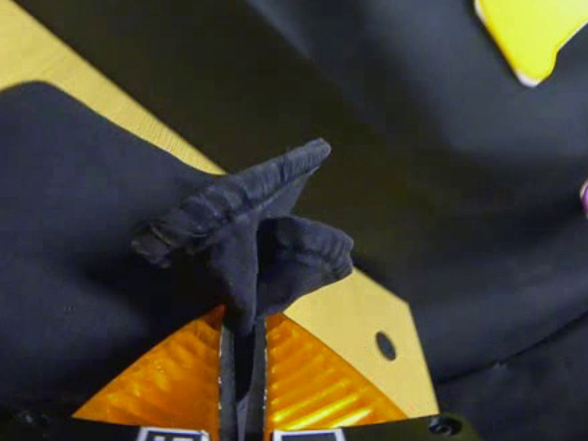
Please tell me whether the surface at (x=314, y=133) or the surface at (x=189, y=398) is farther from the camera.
the surface at (x=314, y=133)

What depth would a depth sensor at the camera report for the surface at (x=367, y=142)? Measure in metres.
about 0.450 m

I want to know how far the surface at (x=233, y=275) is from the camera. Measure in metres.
about 0.135 m

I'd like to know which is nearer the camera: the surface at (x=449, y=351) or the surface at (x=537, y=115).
the surface at (x=537, y=115)

